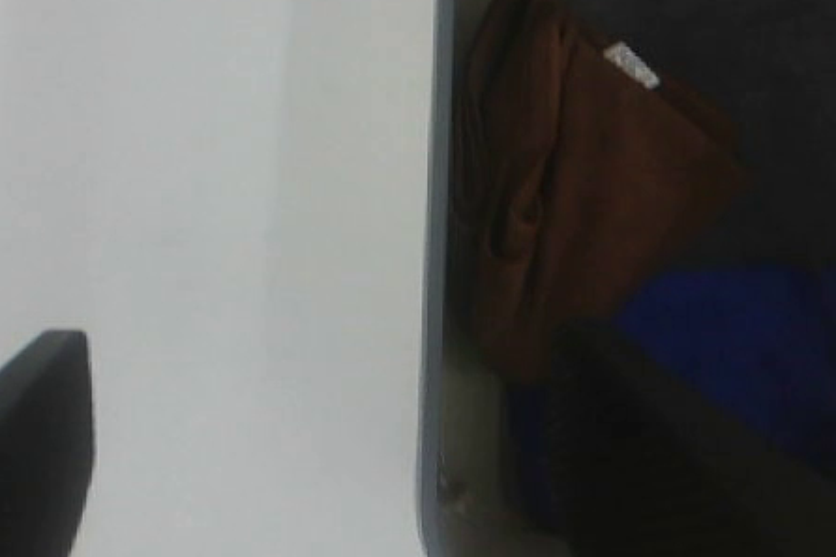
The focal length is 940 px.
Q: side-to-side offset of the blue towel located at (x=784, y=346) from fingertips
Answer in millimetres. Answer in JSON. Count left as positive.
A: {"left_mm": -222}
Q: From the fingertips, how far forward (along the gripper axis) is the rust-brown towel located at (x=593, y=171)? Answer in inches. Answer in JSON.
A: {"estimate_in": 11.0}
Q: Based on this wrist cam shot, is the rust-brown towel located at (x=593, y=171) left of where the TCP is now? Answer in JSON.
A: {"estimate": false}
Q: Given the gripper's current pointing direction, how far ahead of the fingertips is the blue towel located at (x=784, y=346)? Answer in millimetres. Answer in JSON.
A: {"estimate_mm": 266}
